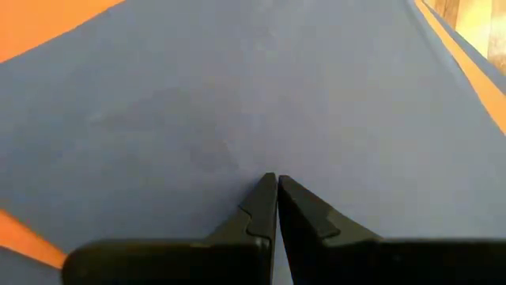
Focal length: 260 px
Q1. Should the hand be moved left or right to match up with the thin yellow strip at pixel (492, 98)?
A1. right

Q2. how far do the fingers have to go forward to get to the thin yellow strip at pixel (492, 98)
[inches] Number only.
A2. 3.1

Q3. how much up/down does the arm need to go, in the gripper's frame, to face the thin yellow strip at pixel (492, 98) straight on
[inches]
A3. up by 1.0

